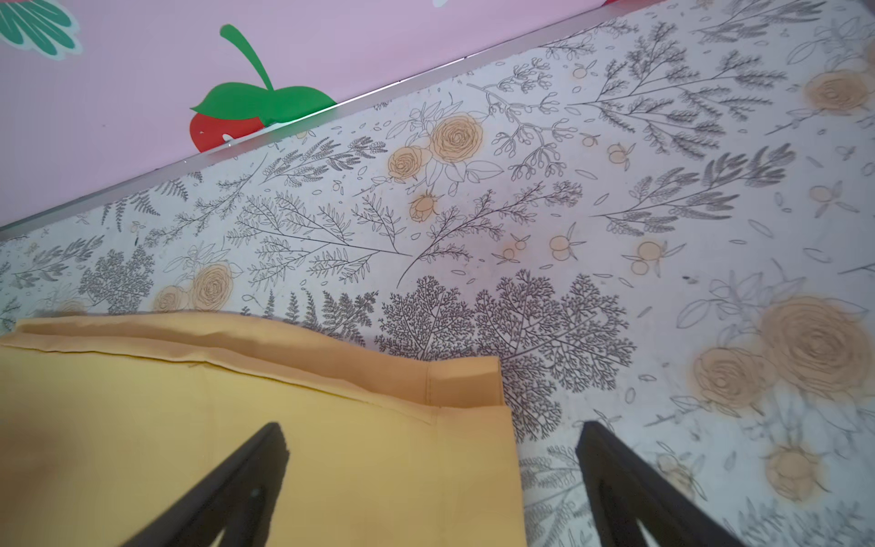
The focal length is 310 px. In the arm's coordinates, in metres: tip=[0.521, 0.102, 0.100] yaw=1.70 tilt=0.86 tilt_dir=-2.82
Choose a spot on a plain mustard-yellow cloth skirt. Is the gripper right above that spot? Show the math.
Plain mustard-yellow cloth skirt: at (135, 397)
Where the gripper would land: (463, 426)
Offset right in the image ≈ -0.230 m
Offset up in the image ≈ 0.011 m
Image right, in the arm's axes = (cos(yaw), sin(yaw)) = (cos(1.70), sin(1.70)) = (-0.129, 0.992)
Image up, in the arm's axes = (-sin(yaw), cos(yaw)) = (-0.992, -0.129)
Move = offset right * image right + offset up * image up = -0.230 * (-0.129, 0.992) + 0.011 * (-0.992, -0.129) = (0.019, -0.230) m
New position = tip + move = (0.521, 0.102) + (0.019, -0.230) = (0.540, -0.128) m
Length of the move = sqrt(0.019^2 + (-0.230)^2) = 0.231 m
Lined up (within 0.02 m)? 0.231 >= 0.02, so no
